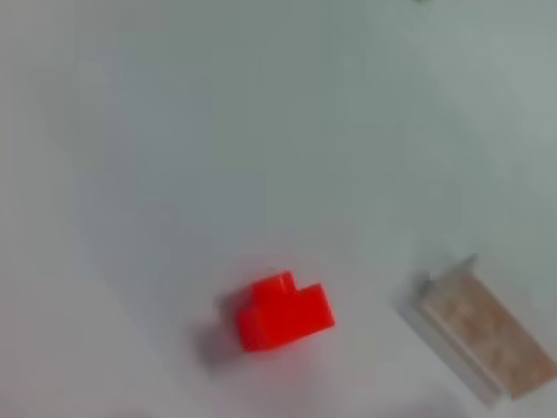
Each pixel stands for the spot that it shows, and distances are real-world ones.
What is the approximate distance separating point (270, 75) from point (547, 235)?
0.258 ft

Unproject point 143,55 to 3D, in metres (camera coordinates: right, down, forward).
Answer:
(-0.029, -0.033, 0.223)

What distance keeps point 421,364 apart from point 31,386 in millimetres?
85

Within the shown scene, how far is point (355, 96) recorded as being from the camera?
239 millimetres

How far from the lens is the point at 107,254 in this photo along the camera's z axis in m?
0.21

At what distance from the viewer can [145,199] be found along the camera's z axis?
0.22 metres

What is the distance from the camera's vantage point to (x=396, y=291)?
0.771ft

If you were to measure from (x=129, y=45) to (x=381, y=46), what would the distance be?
60mm

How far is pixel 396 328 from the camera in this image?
23.4 cm

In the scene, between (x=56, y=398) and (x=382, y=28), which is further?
(x=382, y=28)

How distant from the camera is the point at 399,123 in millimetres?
241

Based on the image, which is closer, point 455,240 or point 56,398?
point 56,398

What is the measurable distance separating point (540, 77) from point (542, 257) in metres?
0.04

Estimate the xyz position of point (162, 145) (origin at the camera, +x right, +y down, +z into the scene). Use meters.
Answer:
(-0.025, -0.014, 0.221)

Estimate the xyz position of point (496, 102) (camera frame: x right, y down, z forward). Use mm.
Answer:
(54, -26, 252)

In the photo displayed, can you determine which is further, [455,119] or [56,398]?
[455,119]

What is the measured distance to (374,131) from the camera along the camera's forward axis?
0.24 meters

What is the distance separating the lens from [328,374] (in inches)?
8.92

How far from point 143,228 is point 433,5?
91 mm

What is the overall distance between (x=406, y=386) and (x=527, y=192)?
0.187 feet

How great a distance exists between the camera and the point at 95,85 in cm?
21.8
